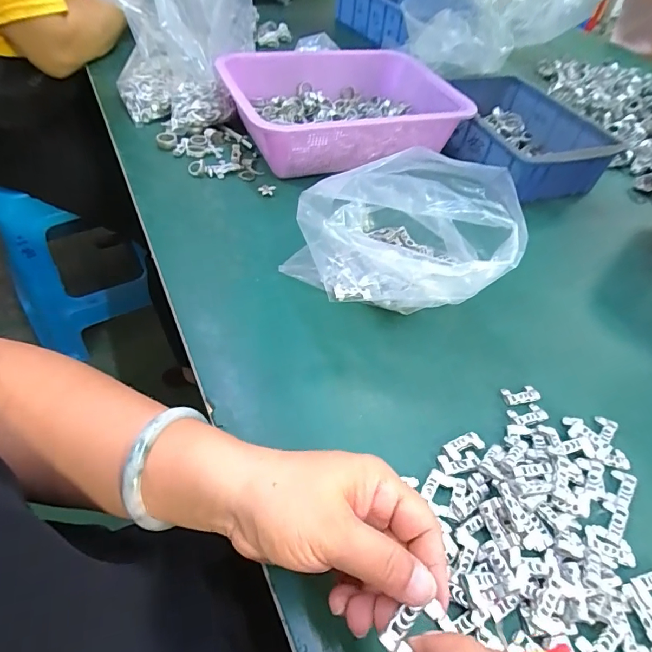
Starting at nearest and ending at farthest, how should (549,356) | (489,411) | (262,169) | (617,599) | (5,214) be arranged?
(617,599) < (489,411) < (549,356) < (262,169) < (5,214)

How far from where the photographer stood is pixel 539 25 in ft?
2.984

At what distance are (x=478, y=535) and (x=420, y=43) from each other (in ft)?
2.312

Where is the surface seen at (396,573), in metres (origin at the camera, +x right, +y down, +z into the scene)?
(0.031, 0.111, 0.192)

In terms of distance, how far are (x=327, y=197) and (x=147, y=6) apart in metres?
0.402

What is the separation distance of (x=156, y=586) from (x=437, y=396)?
238mm

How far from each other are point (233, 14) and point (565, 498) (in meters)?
0.707

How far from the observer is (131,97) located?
0.585 metres

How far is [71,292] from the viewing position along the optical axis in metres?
1.065

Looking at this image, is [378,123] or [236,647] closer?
[236,647]

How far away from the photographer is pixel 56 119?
73.1cm

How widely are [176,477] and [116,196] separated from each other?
0.780m

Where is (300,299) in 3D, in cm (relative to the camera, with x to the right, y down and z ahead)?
(-2.5, -2.6, 41.7)

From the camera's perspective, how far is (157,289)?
954 millimetres

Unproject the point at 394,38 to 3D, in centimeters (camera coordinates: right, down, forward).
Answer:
(14.0, -58.8, 87.7)

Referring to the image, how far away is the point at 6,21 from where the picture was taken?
0.599 meters

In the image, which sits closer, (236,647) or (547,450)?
(236,647)

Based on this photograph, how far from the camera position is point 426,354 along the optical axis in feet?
1.275

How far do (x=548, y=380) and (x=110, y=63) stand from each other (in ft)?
2.533

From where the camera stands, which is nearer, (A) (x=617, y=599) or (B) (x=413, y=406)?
(A) (x=617, y=599)

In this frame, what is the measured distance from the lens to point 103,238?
3.958 feet

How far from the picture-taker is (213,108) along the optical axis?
1.908 ft

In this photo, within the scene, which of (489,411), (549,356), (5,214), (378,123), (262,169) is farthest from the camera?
(5,214)
